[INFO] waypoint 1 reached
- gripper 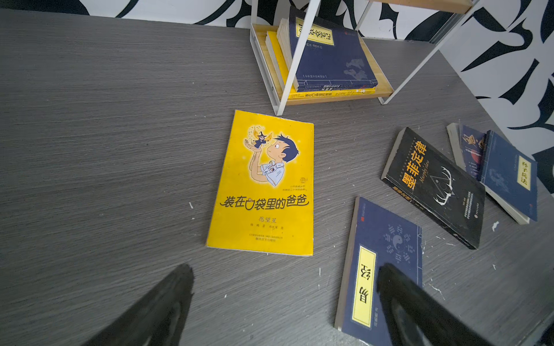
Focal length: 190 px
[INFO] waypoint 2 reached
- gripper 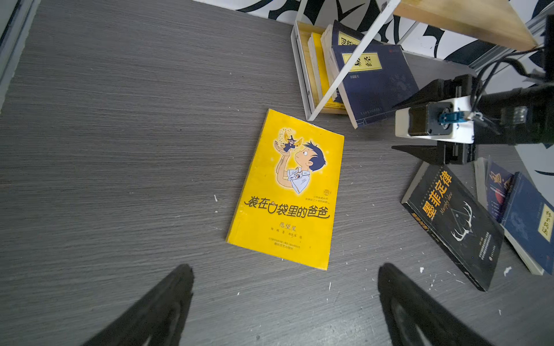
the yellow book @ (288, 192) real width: 14.5cm
